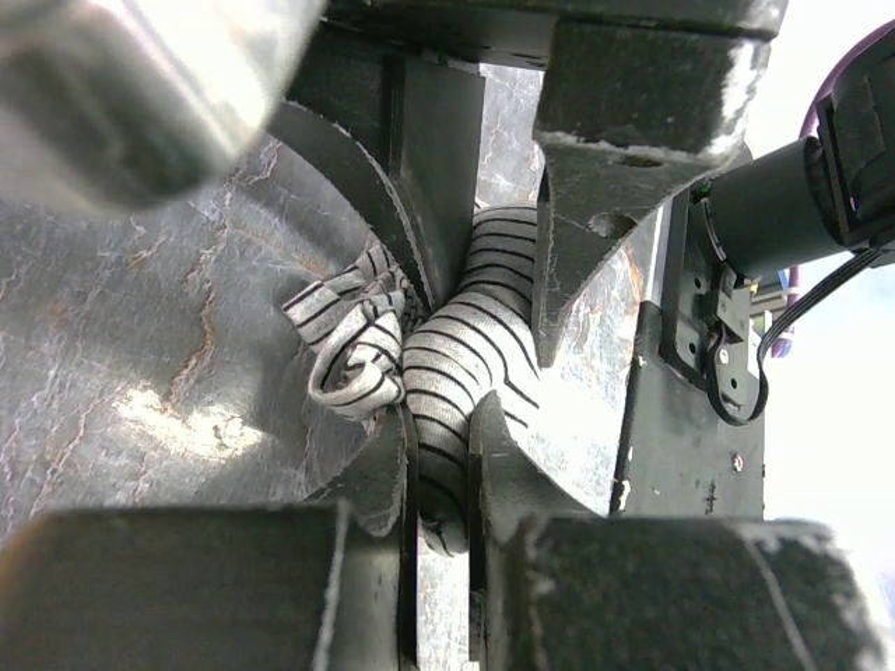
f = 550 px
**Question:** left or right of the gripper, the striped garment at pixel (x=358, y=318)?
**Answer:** Left

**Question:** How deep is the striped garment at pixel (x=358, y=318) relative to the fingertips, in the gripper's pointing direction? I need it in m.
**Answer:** 0.010 meters

